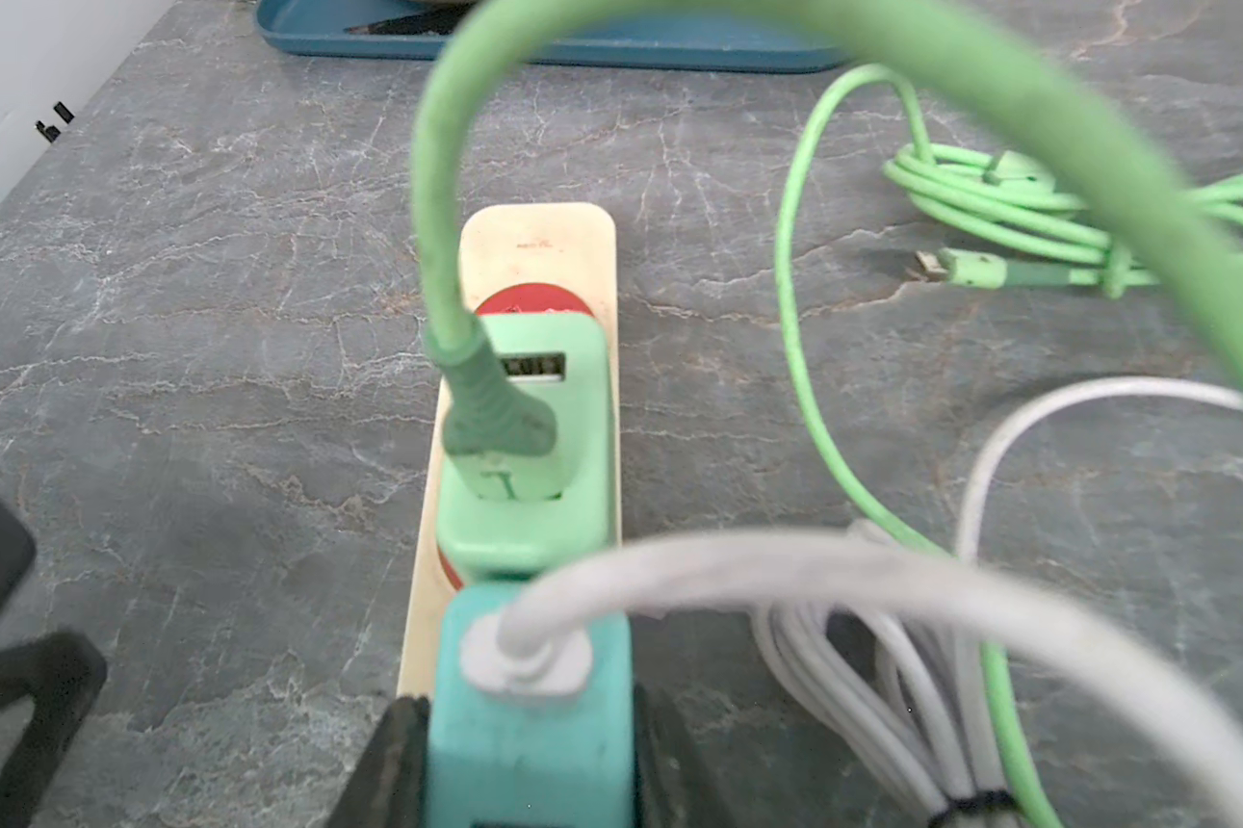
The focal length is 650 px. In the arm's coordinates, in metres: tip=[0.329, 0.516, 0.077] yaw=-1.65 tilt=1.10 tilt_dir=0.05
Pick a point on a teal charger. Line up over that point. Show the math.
Teal charger: at (523, 784)
Where the gripper would land: (531, 729)
Offset right in the picture: about 0.004 m
Offset up in the picture: about -0.008 m
Picture right, in the arm's axes = (cos(yaw), sin(yaw)) = (cos(-1.65), sin(-1.65)) = (-0.079, -0.997)
Picture up, in the arm's axes = (-sin(yaw), cos(yaw)) = (0.997, -0.079)
Move = offset right * picture right + offset up * picture up = 0.004 * (-0.079, -0.997) + (-0.008) * (0.997, -0.079) = (-0.008, -0.003) m
New position = tip + move = (0.329, 0.516) + (-0.008, -0.003) = (0.321, 0.513) m
Distance to move = sqrt((-0.008)^2 + (-0.003)^2) = 0.009 m
Lined up to begin with (within 0.02 m)? 0.009 < 0.02, so yes
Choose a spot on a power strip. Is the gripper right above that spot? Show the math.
Power strip: at (537, 235)
Where the gripper would land: (531, 729)
Offset right in the picture: about -0.005 m
Offset up in the picture: about 0.121 m
Picture right, in the arm's axes = (cos(yaw), sin(yaw)) = (cos(-1.65), sin(-1.65)) = (-0.079, -0.997)
Picture up, in the arm's axes = (-sin(yaw), cos(yaw)) = (0.997, -0.079)
Move = offset right * picture right + offset up * picture up = -0.005 * (-0.079, -0.997) + 0.121 * (0.997, -0.079) = (0.121, -0.005) m
New position = tip + move = (0.329, 0.516) + (0.121, -0.005) = (0.450, 0.511) m
Distance to move = sqrt(0.121^2 + (-0.005)^2) = 0.121 m
Lined up (within 0.02 m)? 0.121 >= 0.02, so no
